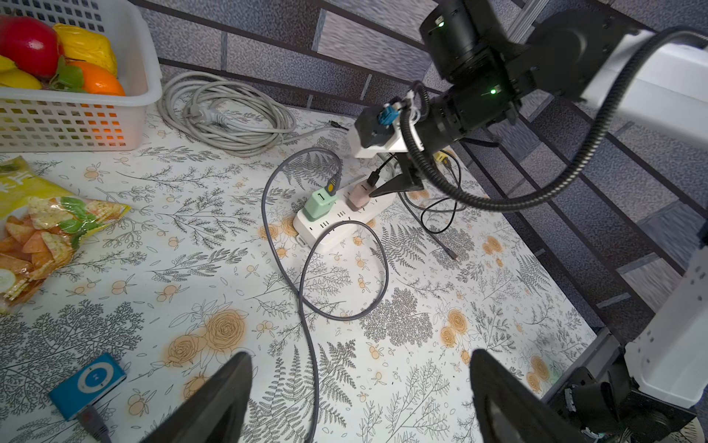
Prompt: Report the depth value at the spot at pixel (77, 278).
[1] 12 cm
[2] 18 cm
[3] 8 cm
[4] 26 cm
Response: [4]

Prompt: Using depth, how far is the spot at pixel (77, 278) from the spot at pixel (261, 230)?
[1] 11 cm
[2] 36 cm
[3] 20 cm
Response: [3]

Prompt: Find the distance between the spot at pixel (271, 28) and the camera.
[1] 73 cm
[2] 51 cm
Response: [2]

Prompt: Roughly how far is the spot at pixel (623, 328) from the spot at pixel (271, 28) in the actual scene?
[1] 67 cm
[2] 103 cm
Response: [2]

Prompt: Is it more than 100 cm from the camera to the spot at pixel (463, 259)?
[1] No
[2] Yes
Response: [1]

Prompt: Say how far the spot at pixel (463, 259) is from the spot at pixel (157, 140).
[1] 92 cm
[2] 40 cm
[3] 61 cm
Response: [3]

